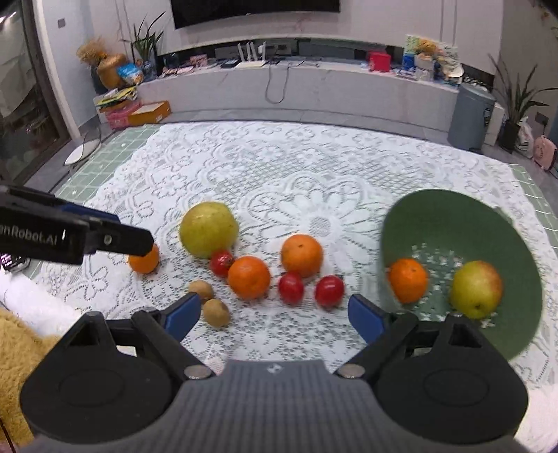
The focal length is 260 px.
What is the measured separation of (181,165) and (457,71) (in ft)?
6.123

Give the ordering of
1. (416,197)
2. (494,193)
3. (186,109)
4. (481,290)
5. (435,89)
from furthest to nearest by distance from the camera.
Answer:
(186,109), (435,89), (494,193), (416,197), (481,290)

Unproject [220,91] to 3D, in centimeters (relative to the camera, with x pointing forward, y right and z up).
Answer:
(165.7, -38.9, 103.2)

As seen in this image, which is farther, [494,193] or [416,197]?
[494,193]

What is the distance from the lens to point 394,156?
45.0 cm

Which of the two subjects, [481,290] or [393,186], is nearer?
[481,290]

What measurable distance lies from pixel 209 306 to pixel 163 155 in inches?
15.87

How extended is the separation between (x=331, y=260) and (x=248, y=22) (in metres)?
1.942

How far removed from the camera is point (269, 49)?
1544 millimetres

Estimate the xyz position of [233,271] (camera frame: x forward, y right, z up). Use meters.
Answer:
(0.258, -0.041, -0.037)

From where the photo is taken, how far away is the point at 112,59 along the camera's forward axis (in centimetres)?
159.6

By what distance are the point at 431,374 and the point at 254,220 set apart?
32.1 centimetres

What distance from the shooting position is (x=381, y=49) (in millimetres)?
1389

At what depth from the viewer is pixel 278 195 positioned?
0.389 meters

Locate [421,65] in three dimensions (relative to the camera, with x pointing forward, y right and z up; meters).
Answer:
(1.259, 0.975, 1.124)

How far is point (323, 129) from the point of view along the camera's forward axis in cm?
53.4

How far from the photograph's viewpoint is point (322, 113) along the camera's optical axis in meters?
1.600

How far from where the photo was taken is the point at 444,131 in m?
1.410

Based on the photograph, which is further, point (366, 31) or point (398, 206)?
point (366, 31)

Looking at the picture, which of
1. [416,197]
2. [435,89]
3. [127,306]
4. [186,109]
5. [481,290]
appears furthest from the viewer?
[186,109]

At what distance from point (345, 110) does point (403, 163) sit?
133.2cm

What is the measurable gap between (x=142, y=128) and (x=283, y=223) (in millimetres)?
591

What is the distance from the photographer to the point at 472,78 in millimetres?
1225
